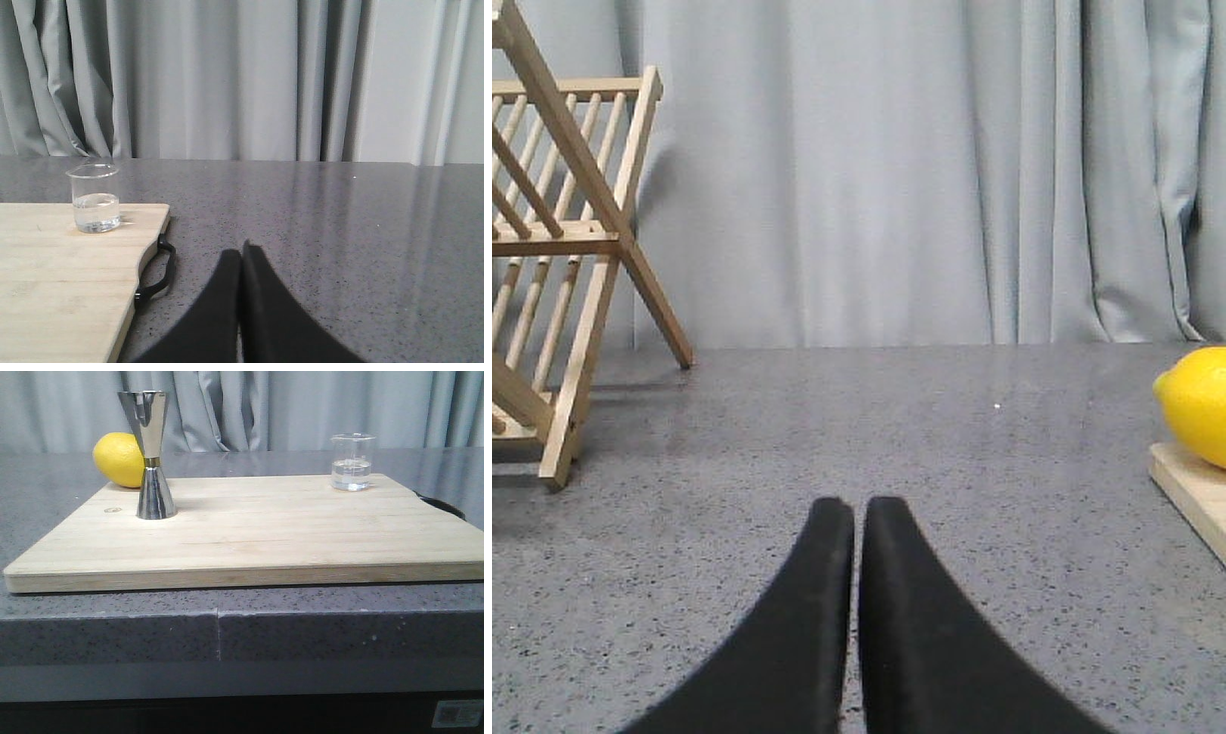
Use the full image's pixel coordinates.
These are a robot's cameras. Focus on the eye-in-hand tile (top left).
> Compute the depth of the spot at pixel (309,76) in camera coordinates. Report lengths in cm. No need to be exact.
74
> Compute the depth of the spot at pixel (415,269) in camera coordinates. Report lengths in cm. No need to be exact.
36
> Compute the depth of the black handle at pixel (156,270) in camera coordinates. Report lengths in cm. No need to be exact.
34
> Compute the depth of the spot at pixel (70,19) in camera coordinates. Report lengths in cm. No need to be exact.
69
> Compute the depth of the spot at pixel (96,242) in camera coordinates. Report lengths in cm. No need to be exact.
36
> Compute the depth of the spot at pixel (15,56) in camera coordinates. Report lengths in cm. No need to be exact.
72
